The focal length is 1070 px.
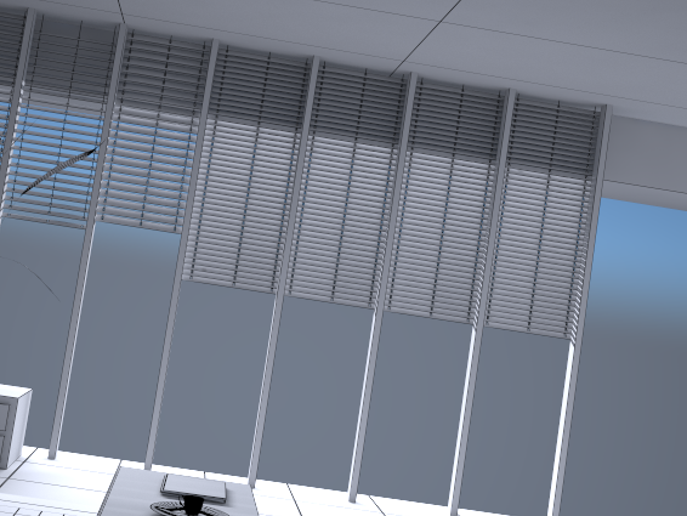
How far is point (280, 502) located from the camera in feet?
23.2

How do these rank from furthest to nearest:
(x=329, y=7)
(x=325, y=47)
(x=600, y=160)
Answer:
(x=600, y=160) → (x=325, y=47) → (x=329, y=7)

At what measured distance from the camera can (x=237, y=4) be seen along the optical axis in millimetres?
6472

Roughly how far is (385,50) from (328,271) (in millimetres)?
1616

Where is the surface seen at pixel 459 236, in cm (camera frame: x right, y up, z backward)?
(83, 16, -778)

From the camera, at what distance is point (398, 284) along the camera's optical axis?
7.71m

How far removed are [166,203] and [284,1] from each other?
1.90 metres

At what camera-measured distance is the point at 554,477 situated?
25.5ft

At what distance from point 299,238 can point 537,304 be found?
178 centimetres

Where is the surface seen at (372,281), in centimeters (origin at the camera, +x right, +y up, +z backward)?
(20, -16, -771)

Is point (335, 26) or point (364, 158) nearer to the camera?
point (335, 26)

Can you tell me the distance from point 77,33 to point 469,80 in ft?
9.39

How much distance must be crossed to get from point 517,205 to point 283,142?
1758 millimetres

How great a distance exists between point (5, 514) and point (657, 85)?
4.79 metres

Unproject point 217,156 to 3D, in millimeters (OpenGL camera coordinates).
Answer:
(-897, 728, -7568)

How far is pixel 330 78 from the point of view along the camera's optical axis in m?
7.71

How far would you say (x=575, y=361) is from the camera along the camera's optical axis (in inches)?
305

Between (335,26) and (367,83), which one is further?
(367,83)

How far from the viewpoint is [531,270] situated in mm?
7846

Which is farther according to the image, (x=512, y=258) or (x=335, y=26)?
(x=512, y=258)

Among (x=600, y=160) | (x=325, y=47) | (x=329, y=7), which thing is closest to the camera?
(x=329, y=7)

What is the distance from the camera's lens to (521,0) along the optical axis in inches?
223

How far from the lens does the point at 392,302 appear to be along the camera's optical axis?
7713 millimetres
